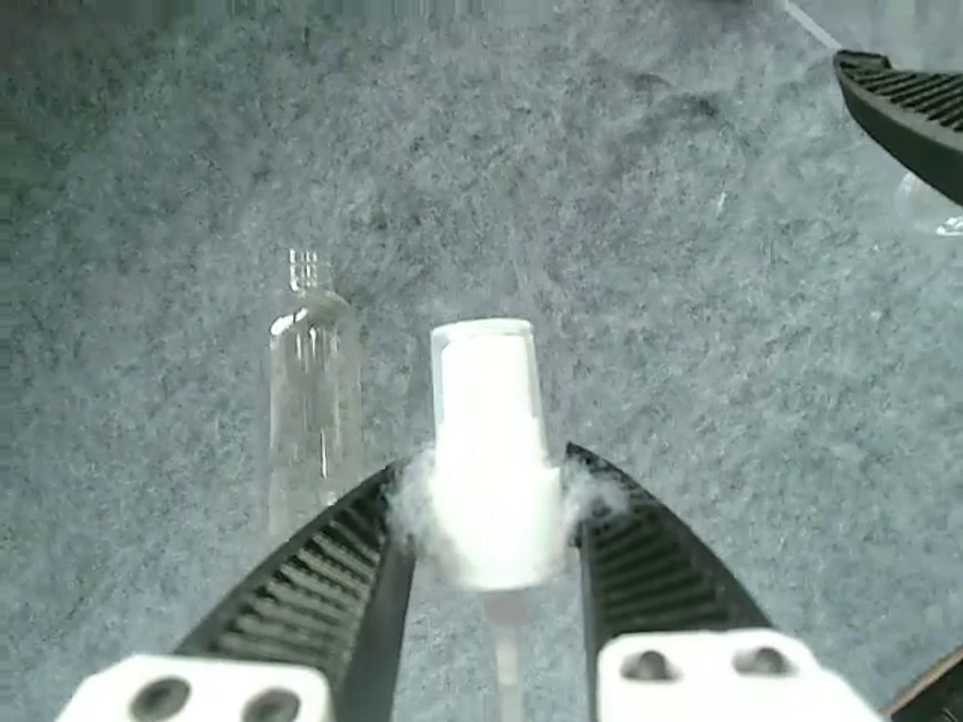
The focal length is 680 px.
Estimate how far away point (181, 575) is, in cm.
30.7
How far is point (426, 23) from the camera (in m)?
0.270
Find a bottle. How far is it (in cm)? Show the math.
Position in the image: (316, 345)
Opposite edges: (270, 394), (358, 394)
Size in pixels = 358 − 270 = 88 px
Real size ≈ 3.9 cm
Depth = focal length × real size ÷ size in pixels = 680 × 3.9 ÷ 88 = 30.1 cm
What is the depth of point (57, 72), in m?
0.299
